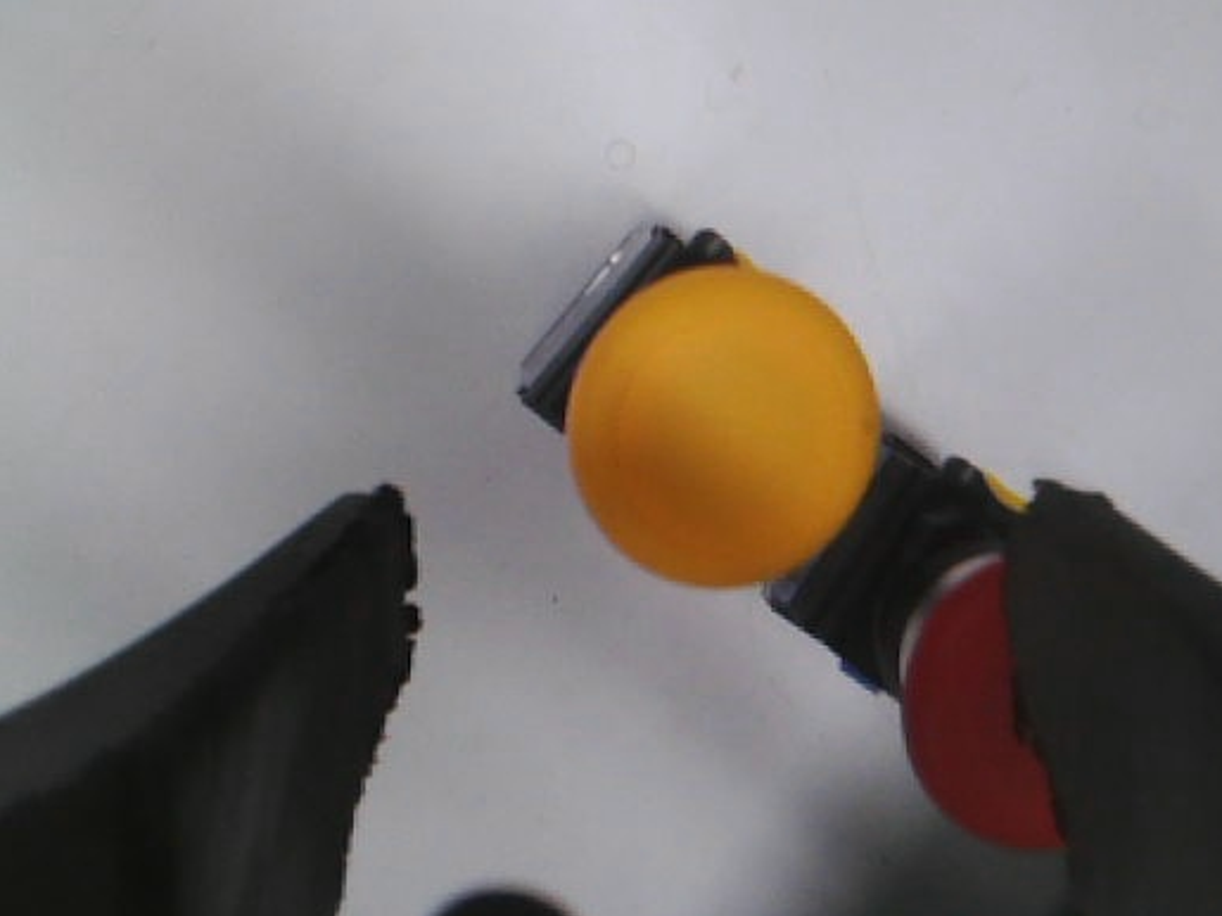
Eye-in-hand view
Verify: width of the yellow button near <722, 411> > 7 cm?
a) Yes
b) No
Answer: b) No
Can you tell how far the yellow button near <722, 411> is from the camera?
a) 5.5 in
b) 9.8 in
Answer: a) 5.5 in
